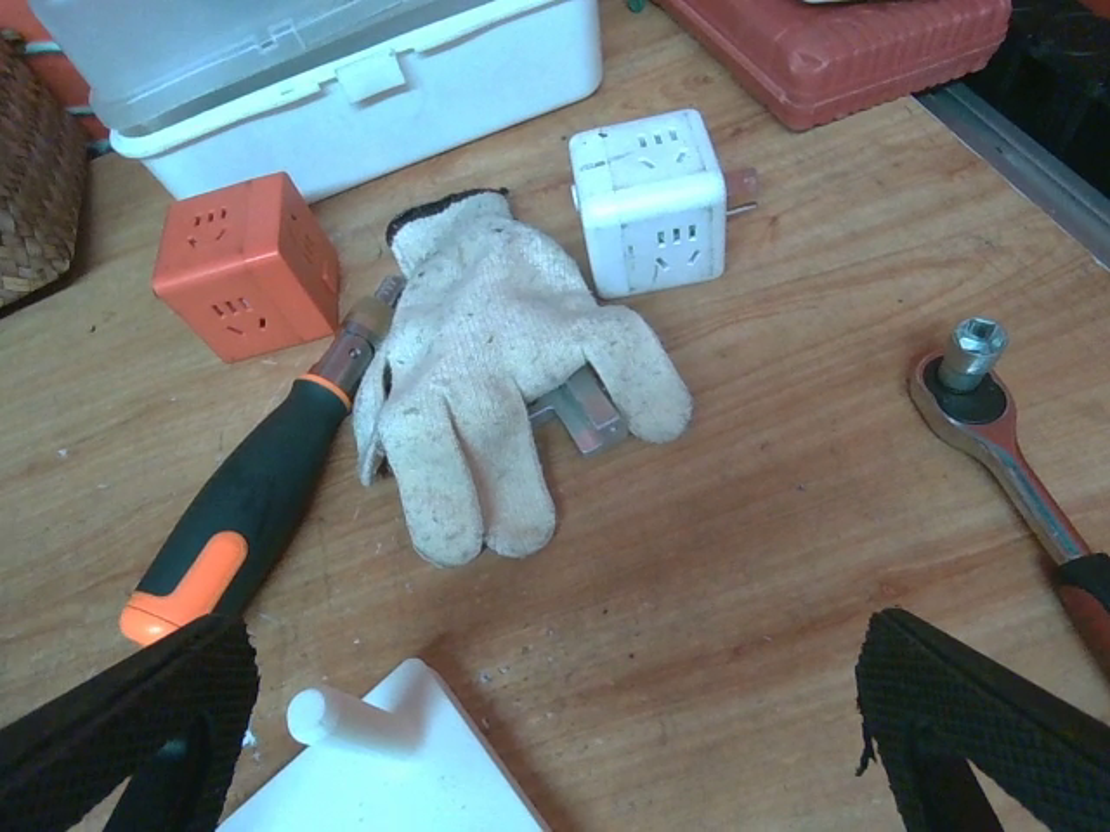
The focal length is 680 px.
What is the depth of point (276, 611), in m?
0.26
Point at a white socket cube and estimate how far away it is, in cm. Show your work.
Position in the image: (647, 200)
Edges: (633, 119), (671, 287)
Apparent size = √((671 - 633)² + (287 - 119)²) = 172 px
Actual size ≈ 7.2 cm
Distance from the camera = focal length × actual size / apparent size = 680 × 7.2 / 172 = 28.5 cm
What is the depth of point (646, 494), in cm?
25.6
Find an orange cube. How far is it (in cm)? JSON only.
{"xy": [243, 260], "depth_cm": 28.5}
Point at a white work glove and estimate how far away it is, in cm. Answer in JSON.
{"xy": [486, 364], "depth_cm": 25.0}
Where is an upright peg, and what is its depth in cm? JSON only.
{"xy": [321, 715], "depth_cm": 16.0}
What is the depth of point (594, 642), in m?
0.23
